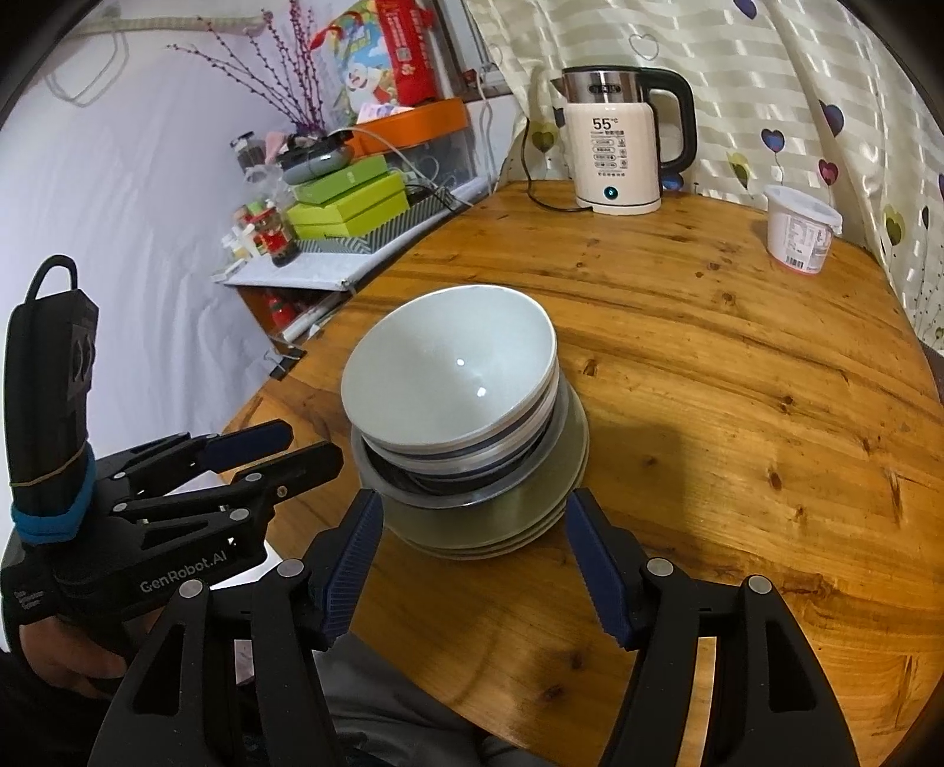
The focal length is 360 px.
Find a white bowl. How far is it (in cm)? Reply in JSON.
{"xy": [450, 369], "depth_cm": 22.0}
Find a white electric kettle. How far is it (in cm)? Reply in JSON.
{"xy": [618, 169], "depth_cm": 41.0}
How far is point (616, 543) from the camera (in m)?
0.086
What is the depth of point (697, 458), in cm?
20.7
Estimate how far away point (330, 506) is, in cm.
25.6
